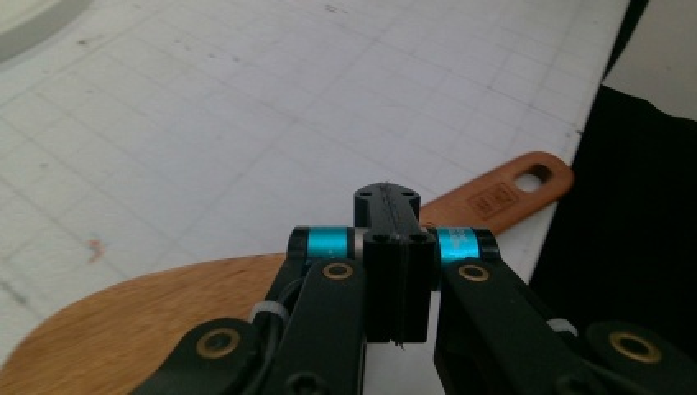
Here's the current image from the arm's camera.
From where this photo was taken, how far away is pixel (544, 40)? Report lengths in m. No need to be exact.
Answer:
Close to 0.22 m.
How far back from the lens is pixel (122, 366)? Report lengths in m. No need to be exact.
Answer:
Depth: 0.10 m.
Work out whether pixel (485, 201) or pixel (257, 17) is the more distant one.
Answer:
Pixel (257, 17) sits farther back.
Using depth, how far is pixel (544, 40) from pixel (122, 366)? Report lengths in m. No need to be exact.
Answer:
roughly 0.26 m
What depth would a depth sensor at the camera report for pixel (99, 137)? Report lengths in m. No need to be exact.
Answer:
It's roughly 0.17 m from the lens.
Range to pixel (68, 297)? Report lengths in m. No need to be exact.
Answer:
The camera is 0.13 m from pixel (68, 297).
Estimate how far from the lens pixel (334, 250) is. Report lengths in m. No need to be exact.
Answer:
0.08 m or so.
